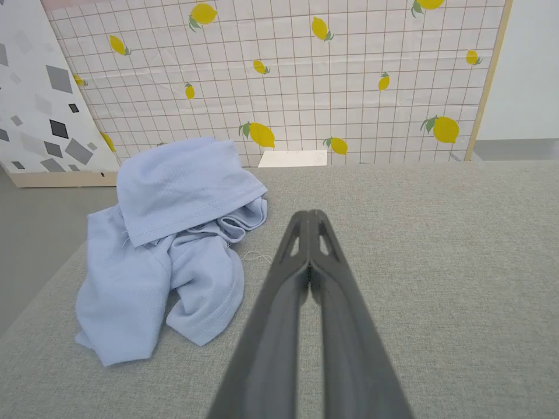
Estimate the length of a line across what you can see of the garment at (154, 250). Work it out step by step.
True size: about 13.7 cm
Edge pixels: (88, 241), (241, 263)
Apparent size = sqrt((241 - 88)^2 + (263 - 241)^2) = 155 px
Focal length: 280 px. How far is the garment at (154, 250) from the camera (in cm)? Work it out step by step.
Distance from the camera = focal length * true size / apparent size = 280 * 13.7 / 155 = 24.7 cm
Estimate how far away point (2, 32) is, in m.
0.80
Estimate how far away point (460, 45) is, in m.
0.74
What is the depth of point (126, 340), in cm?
21.7
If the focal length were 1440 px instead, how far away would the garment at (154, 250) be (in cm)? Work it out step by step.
Distance from the camera = focal length * true size / apparent size = 1440 * 13.7 / 155 = 127.3 cm
